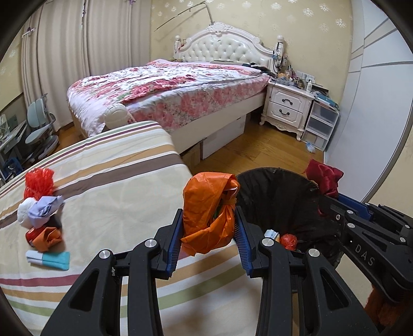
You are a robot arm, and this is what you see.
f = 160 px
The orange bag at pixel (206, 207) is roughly 34mm across.
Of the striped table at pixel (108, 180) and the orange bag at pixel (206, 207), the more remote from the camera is the striped table.
